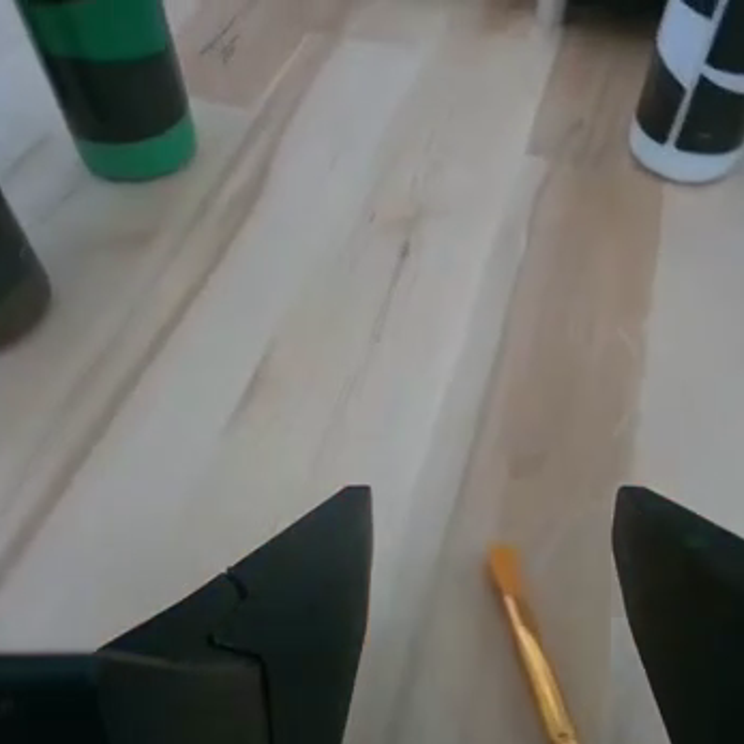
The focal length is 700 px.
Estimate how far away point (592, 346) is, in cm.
17.2
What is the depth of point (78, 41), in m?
0.165
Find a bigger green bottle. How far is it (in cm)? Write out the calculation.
Pixel: (103, 41)
Opposite edges: (59, 98), (177, 59)
Size in the image = sqrt((177 - 59)^2 + (98 - 59)^2) = 124 px
Physical size: about 3.2 cm
Distance from the camera = focal length * physical size / size in the image = 700 * 3.2 / 124 = 18.1 cm
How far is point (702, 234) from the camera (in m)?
0.199
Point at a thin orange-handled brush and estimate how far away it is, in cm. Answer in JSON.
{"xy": [504, 560], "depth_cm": 13.7}
